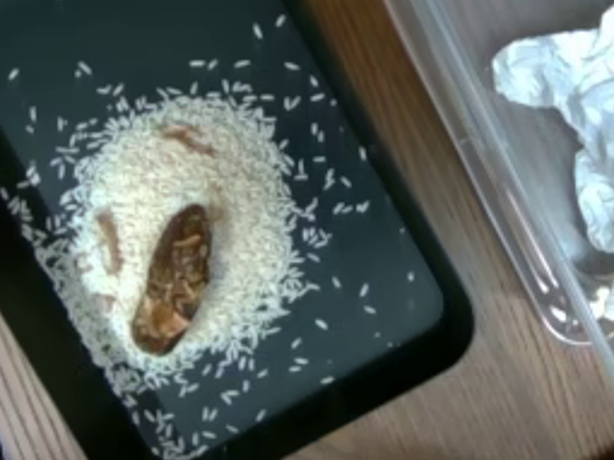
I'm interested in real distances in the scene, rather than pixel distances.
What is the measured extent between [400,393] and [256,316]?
8.0 cm

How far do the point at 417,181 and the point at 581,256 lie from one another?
0.290 ft

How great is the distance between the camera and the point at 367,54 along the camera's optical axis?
374 millimetres

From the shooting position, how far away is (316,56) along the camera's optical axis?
37.4 cm

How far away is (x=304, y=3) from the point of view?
372 millimetres

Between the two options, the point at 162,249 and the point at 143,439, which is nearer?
the point at 162,249

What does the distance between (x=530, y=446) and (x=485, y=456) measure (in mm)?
24

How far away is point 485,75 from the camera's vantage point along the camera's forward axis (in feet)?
1.214

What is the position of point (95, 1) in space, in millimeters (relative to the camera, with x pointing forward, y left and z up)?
(377, 99, 109)

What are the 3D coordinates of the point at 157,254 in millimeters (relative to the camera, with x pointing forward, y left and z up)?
(375, 68, -11)

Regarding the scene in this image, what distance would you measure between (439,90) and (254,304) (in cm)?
13.8

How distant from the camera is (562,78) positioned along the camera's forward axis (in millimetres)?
335

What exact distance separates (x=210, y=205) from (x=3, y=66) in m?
0.118

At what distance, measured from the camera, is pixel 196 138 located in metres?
0.380

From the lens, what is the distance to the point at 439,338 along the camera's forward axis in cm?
38.8

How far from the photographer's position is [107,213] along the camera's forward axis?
385 mm

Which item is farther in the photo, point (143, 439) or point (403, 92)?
point (143, 439)

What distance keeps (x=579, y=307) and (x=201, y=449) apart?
206 mm

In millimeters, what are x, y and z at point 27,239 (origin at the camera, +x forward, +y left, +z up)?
(392, 133, -4)

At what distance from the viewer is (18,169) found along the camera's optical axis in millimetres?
389
